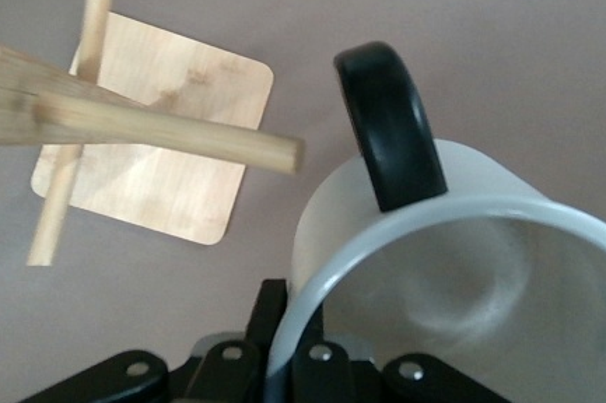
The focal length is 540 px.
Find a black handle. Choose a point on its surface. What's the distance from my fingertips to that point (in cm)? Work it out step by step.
Where the fingertips would meet: at (289, 329), depth ~ 16.4 cm
Black handle: at (382, 101), depth ~ 12.1 cm
Forward = object depth - fingertip depth = 12.1 - 16.4 = -4.3 cm
Right of the fingertips ~ 2.4 cm
Down from the fingertips ~ -6.7 cm
Straight-line distance = sqrt(forward**2 + right**2 + down**2) = sqrt((-4.3)**2 + 2.4**2 + (-6.7)**2) = 8.3 cm
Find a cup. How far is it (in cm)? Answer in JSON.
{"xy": [433, 252], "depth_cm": 20.1}
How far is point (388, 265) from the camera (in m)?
0.202
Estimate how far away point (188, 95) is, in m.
0.458
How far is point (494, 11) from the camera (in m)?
0.510
